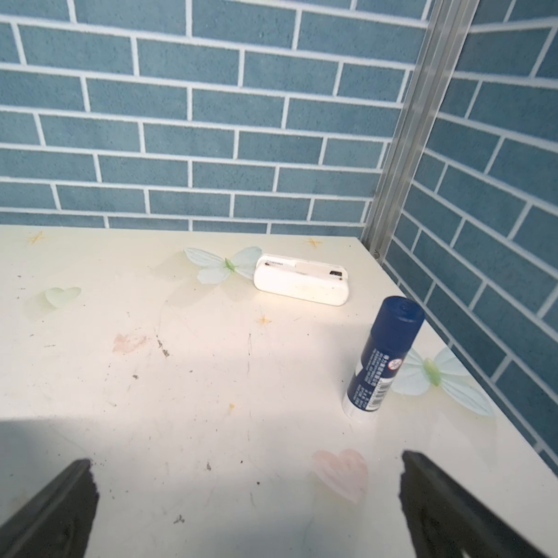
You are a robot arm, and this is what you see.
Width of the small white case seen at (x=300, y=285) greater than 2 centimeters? Yes
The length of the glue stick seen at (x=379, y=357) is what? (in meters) 0.094 meters
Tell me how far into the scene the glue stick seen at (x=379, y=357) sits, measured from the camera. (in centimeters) 20.5 centimeters
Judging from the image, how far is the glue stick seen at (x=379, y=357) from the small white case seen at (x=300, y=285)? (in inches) 5.7 inches
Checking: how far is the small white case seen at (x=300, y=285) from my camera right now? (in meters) 0.341 meters
